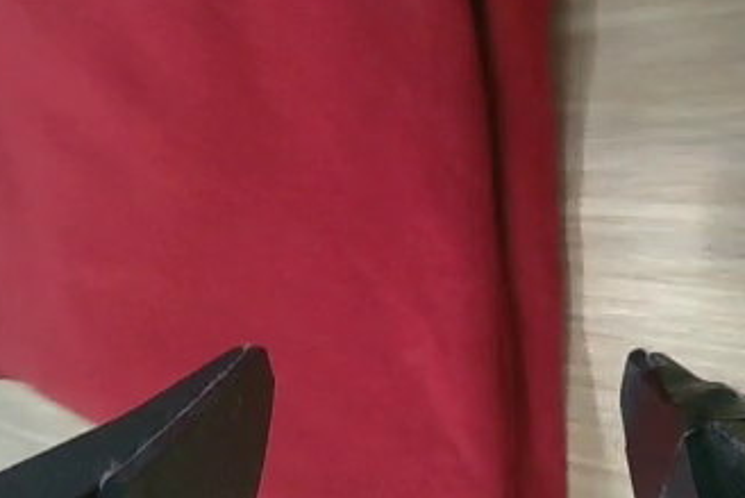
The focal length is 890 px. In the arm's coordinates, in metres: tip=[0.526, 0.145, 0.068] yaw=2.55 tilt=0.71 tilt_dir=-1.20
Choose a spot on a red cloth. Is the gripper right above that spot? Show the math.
Red cloth: pixel (176, 1)
Where the gripper would land: (581, 258)
Error right in the picture ~ -0.089 m
Error up in the picture ~ 0.045 m
Picture right, in the arm's axes = (cos(yaw), sin(yaw)) = (cos(2.55), sin(2.55)) = (-0.830, 0.558)
Picture up, in the arm's axes = (-sin(yaw), cos(yaw)) = (-0.558, -0.830)
Move = error right * picture right + error up * picture up = -0.089 * (-0.830, 0.558) + 0.045 * (-0.558, -0.830) = (0.049, -0.087) m
New position = tip + move = (0.526, 0.145) + (0.049, -0.087) = (0.575, 0.058) m
Distance to move = sqrt(0.049**2 + (-0.087)**2) = 0.100 m
Lined up (within 0.02 m)? 0.100 >= 0.02, so no
